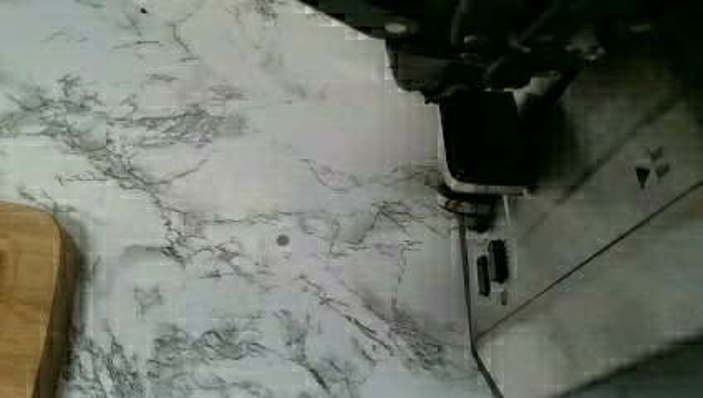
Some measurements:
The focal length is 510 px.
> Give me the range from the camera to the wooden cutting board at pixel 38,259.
21.1cm
